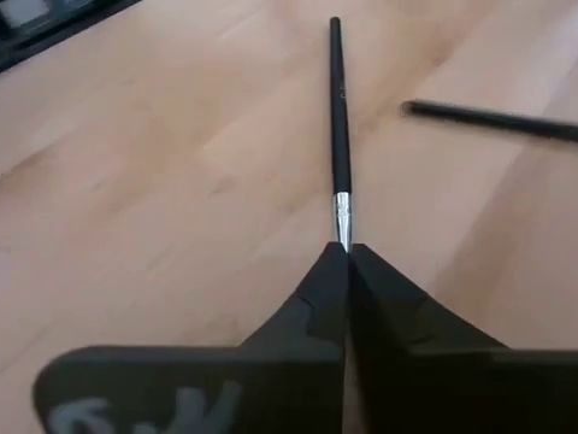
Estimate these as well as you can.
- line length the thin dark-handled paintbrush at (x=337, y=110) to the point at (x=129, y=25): 11.1 cm
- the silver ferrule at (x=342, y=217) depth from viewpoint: 11.3 cm
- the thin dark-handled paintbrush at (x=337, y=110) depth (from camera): 13.6 cm
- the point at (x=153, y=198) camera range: 12.4 cm
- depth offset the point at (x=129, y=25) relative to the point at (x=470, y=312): 8.6 cm
